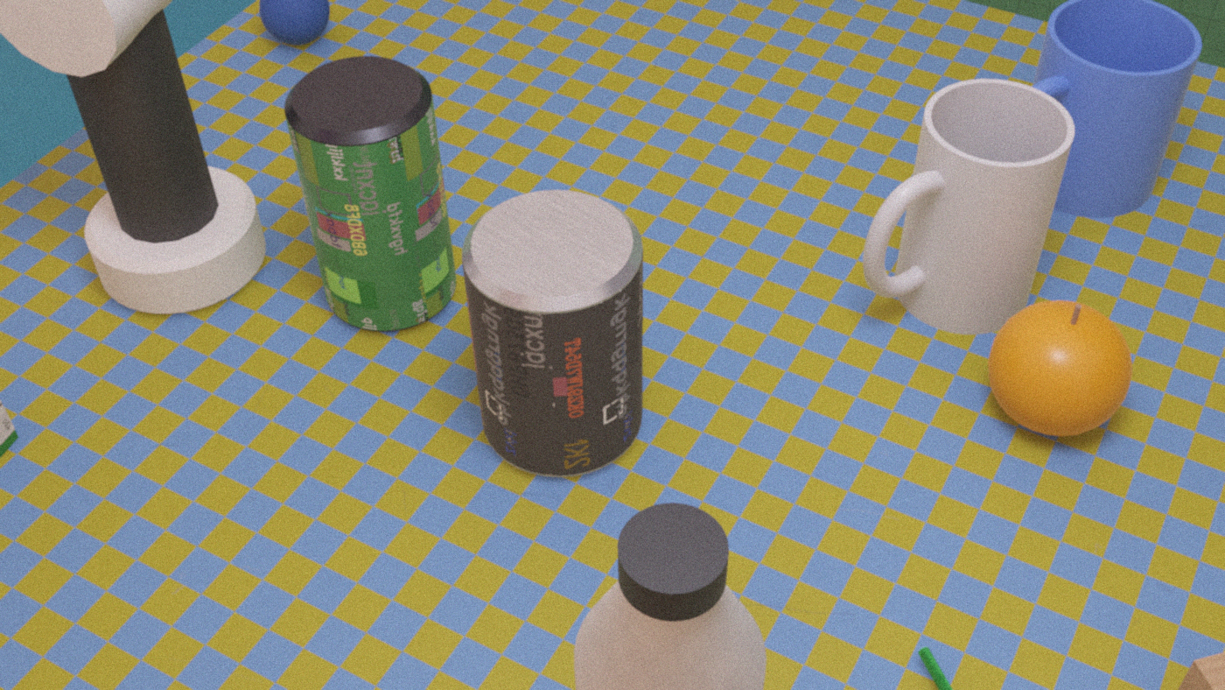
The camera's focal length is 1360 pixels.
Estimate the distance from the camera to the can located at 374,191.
It's 60.7 cm away.

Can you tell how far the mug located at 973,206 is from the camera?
61.3 cm, roughly.

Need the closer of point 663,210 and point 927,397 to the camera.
Point 927,397 is the nearer one.

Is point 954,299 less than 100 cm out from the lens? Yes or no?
yes

